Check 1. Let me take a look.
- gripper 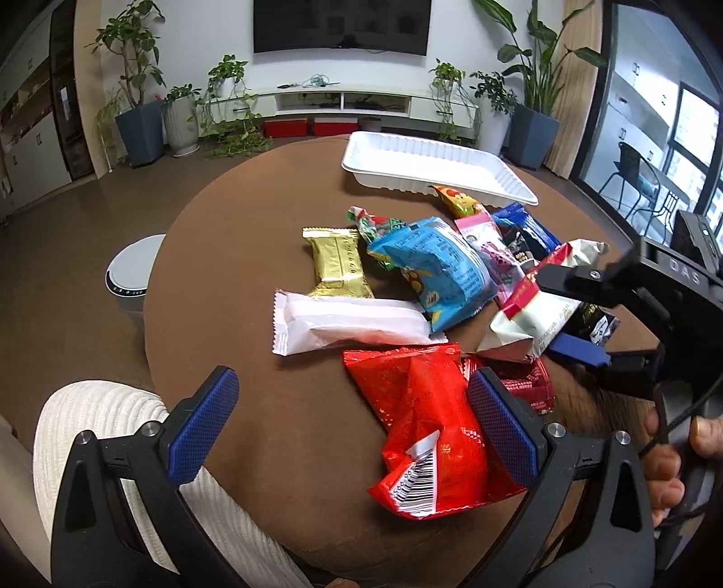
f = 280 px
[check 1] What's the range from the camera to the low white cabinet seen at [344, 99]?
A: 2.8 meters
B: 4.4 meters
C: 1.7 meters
C: 1.7 meters
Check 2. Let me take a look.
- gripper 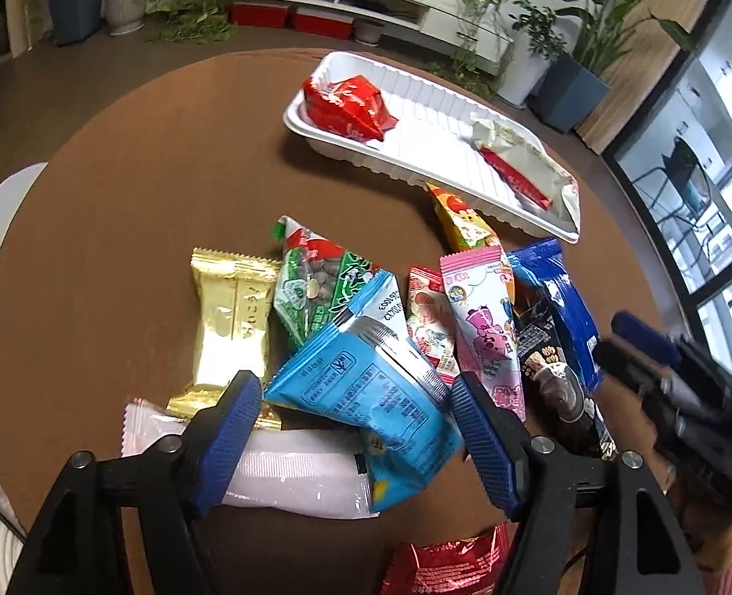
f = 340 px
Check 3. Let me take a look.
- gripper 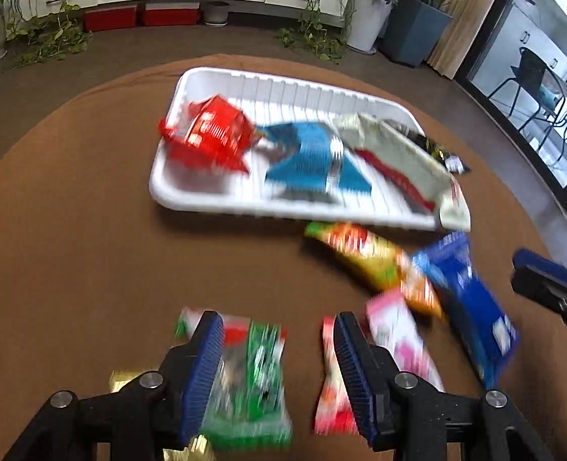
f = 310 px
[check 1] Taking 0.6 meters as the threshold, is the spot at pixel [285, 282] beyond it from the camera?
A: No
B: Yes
A: No
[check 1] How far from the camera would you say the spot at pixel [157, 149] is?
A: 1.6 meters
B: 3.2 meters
A: 1.6 meters
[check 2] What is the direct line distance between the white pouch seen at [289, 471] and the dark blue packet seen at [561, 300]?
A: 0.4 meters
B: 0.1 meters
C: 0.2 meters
C: 0.2 meters
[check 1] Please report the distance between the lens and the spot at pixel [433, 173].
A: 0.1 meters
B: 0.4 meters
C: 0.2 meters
B: 0.4 meters
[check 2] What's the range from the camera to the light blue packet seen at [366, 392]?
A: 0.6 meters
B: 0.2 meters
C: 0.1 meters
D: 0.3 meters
C: 0.1 meters
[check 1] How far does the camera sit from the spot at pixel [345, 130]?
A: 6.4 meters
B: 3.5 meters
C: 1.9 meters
C: 1.9 meters
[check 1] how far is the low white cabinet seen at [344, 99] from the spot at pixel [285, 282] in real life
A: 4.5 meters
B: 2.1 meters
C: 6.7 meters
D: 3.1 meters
B: 2.1 meters
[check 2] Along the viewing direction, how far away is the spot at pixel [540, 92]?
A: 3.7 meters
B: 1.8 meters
B: 1.8 meters
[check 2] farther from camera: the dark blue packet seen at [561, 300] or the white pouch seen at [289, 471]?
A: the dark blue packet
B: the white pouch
A: the dark blue packet
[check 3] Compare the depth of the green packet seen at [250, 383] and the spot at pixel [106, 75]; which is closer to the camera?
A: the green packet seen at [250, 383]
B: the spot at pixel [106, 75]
A: the green packet seen at [250, 383]
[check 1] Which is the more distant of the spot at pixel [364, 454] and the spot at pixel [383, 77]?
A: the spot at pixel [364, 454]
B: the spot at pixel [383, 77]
B: the spot at pixel [383, 77]
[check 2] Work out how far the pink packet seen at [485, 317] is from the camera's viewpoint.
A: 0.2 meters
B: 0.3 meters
A: 0.2 meters
